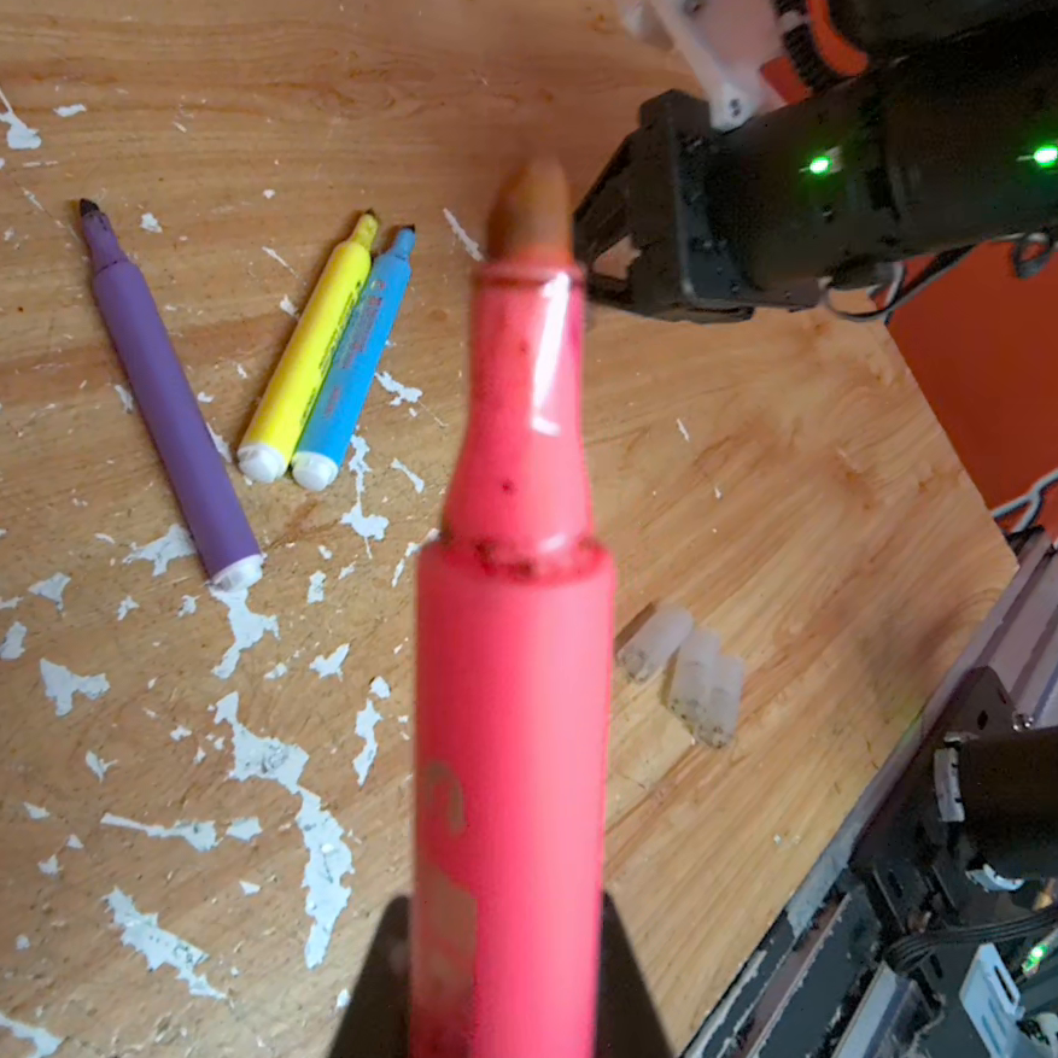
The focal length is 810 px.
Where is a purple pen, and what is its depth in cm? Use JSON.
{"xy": [232, 555], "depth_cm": 23.3}
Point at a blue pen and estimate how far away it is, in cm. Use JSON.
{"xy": [344, 395], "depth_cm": 27.5}
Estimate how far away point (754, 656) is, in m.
0.37
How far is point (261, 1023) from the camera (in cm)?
20.6
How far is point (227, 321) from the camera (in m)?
0.28
